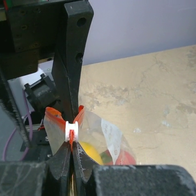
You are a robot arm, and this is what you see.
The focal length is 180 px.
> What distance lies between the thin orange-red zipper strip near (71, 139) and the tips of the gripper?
Estimated at 1.6 cm.
